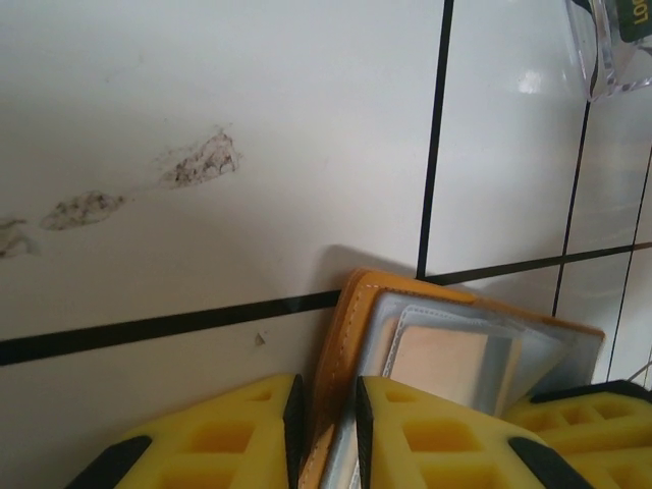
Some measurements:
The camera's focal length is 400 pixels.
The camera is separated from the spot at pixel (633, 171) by 0.217 m.
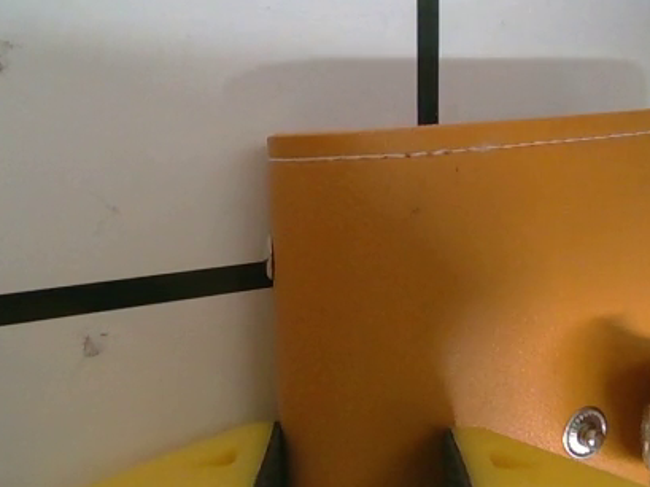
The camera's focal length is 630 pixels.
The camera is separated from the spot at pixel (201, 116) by 0.085 m.
